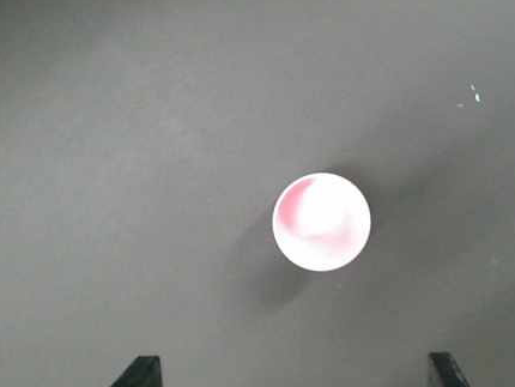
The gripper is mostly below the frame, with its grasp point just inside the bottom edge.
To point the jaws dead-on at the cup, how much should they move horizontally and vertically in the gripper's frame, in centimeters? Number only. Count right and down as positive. 0.6, -2.8
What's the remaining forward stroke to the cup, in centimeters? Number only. 25.3
